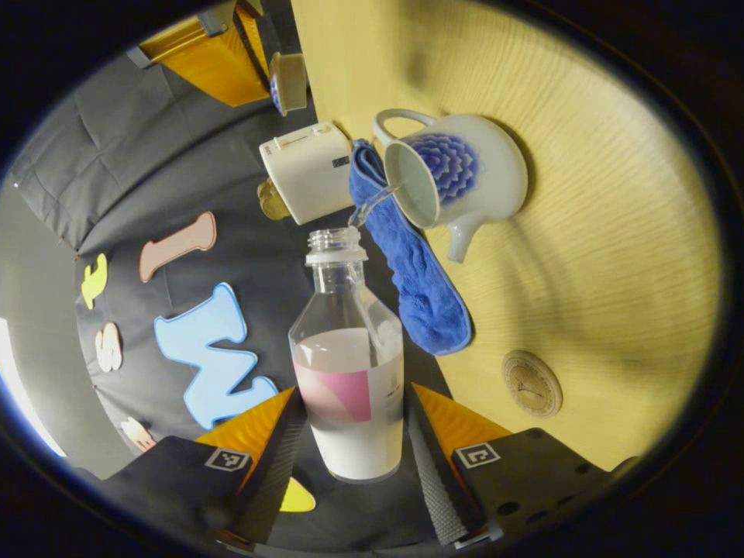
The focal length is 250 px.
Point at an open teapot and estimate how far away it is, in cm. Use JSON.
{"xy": [460, 174], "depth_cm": 11.1}
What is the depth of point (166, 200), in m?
0.603
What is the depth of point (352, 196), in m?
0.402
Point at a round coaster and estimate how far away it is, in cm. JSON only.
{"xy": [532, 383], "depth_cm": 18.9}
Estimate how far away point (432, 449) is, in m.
0.069
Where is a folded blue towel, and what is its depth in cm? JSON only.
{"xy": [414, 279], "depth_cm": 36.8}
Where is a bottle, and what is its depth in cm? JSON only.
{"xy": [348, 356], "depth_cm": 10.1}
